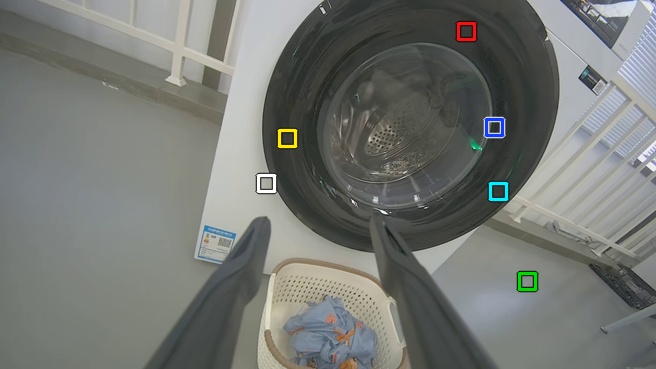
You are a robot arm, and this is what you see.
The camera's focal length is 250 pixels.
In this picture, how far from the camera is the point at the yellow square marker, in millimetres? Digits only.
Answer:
407
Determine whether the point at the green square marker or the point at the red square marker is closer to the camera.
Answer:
point at the red square marker
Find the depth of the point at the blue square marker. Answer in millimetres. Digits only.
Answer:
435
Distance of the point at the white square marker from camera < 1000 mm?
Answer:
yes
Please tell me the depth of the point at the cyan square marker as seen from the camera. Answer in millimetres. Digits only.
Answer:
478
